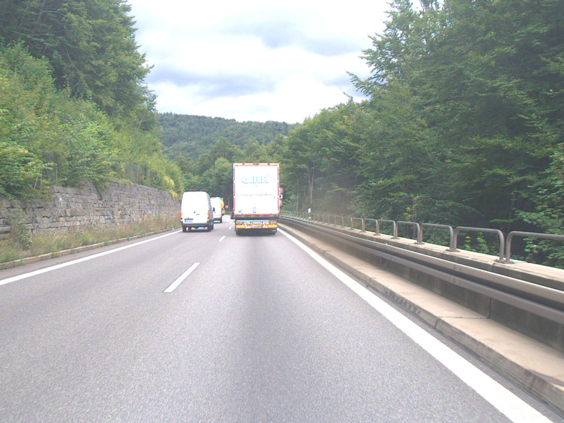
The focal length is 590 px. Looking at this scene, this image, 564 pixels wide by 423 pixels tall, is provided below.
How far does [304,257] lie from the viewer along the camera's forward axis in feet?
63.4

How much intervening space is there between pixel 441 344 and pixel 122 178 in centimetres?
3232

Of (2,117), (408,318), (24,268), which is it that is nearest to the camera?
(408,318)

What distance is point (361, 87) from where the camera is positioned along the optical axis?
4385 cm

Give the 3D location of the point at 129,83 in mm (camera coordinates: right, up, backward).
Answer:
(-13702, 10959, -53064)

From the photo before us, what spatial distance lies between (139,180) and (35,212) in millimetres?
25052

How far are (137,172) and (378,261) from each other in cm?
3265

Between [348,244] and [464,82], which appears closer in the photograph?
[348,244]

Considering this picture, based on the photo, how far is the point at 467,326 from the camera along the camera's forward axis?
7220mm

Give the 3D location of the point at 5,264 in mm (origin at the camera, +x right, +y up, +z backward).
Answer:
(-6749, -1226, -14343)

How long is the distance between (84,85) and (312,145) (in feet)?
95.2

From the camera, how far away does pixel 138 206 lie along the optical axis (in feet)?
130

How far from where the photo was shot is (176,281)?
12285mm

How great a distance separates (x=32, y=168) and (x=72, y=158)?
21.0 feet

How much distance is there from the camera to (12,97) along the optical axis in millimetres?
21998

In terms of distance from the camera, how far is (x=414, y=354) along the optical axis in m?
6.37

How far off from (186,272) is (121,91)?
42227 millimetres

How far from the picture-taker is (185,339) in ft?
22.9

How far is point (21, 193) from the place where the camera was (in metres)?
19.2

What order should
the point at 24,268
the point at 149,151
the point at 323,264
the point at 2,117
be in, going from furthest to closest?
the point at 149,151, the point at 2,117, the point at 323,264, the point at 24,268

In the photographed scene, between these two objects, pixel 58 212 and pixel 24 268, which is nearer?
pixel 24 268

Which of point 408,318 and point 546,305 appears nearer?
point 546,305

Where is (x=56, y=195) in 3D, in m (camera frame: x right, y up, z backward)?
(-8.75, 0.58, -22.87)
